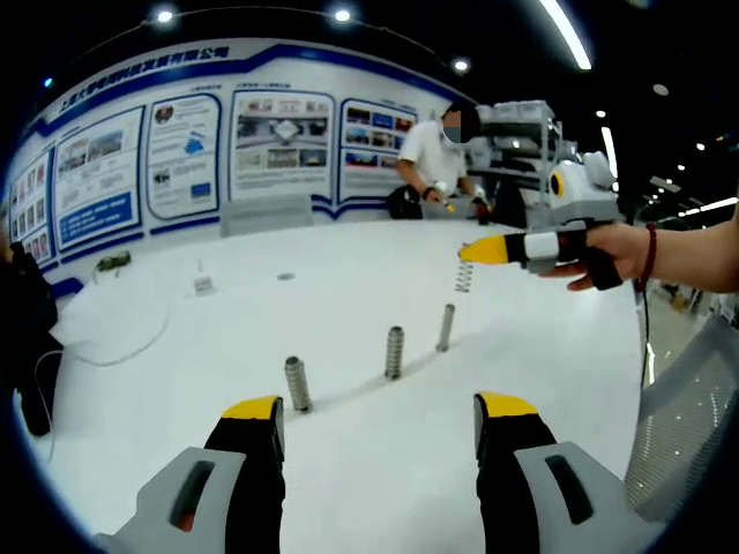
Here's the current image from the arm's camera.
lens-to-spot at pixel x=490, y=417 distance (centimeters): 8
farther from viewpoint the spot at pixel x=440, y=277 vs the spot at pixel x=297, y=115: spot at pixel x=297, y=115
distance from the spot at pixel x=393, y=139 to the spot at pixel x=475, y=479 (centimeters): 281
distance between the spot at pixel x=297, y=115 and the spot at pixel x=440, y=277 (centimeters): 210
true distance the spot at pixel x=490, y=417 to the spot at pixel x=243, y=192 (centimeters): 222
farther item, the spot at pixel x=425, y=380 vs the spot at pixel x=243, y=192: spot at pixel x=243, y=192
